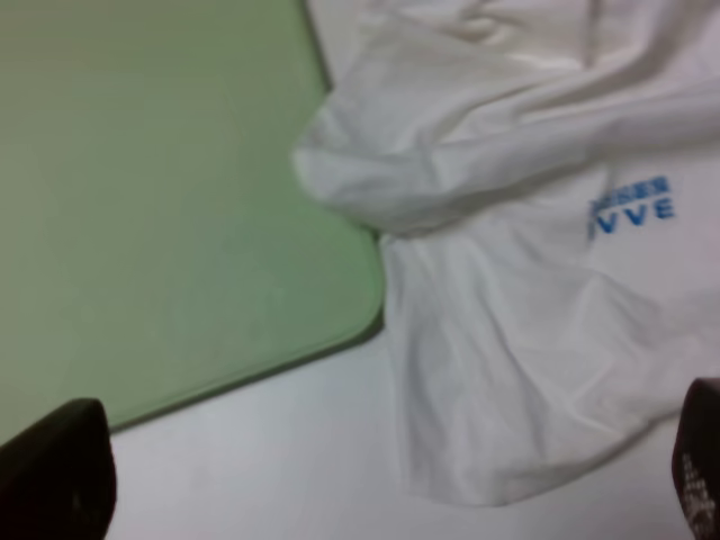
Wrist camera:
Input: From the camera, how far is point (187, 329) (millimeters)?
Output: Around 404 mm.
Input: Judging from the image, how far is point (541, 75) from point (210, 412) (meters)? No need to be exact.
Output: Around 0.28 m.
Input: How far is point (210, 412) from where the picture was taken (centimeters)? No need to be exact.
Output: Around 39 cm.
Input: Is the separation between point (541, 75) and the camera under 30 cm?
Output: No.
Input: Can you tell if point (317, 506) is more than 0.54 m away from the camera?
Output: No.
